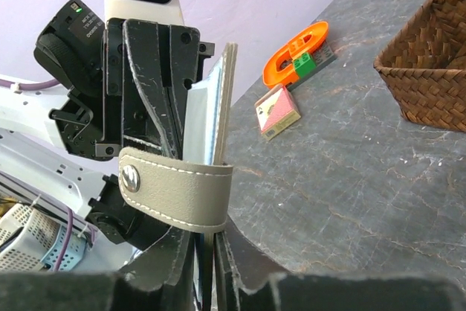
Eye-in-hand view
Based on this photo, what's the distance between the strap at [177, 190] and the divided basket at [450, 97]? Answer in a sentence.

The straight-line distance between the strap at [177, 190] and the divided basket at [450, 97] is 11.0 inches.

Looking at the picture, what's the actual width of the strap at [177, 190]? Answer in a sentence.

The real width of the strap at [177, 190] is roughly 0.8 inches.

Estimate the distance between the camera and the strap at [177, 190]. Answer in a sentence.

The strap at [177, 190] lies at roughly 3.9 inches from the camera.

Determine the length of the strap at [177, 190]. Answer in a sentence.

Tip to tip, the strap at [177, 190] measures about 1.5 inches.

